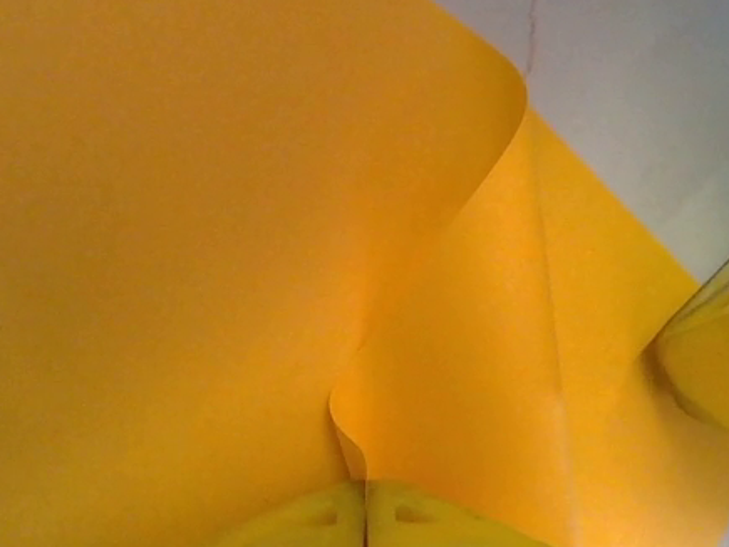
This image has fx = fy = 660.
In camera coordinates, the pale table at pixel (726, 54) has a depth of 12.7 centimetres.
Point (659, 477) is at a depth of 12.0 centimetres.
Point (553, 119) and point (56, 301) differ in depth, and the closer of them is point (56, 301).
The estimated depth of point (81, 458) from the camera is 8.2 centimetres.
